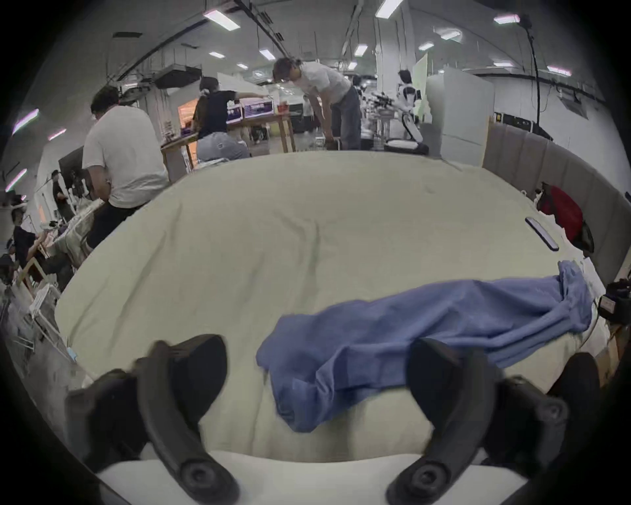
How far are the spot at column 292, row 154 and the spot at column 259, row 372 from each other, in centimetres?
100.0 centimeters
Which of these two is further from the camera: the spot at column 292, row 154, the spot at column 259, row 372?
the spot at column 292, row 154
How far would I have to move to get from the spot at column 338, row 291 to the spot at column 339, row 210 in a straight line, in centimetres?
20.9 centimeters
